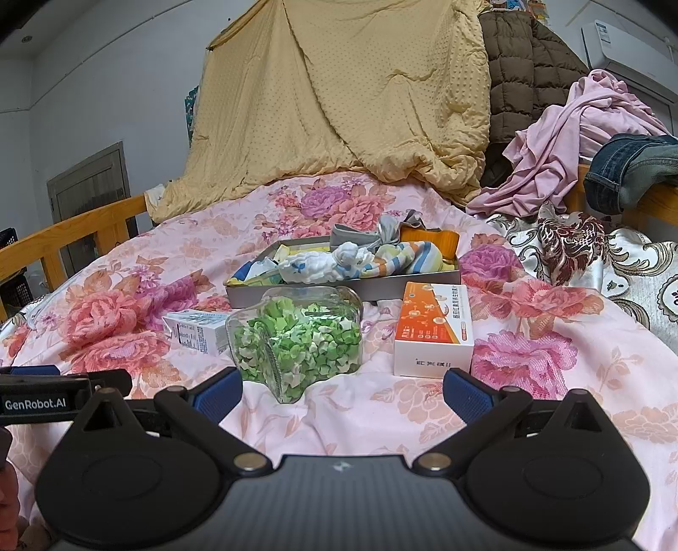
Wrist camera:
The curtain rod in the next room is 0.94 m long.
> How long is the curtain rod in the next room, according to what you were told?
0.94 m
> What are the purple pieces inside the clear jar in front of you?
The pieces in the jar are green and white, not purple.
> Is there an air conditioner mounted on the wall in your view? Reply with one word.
Yes
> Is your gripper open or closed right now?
My gripper is open, with its two jaws spread apart.
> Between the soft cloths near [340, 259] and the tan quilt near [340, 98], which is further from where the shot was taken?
The tan quilt
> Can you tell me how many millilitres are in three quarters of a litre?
Three quarters of a litre is 750 millilitres.
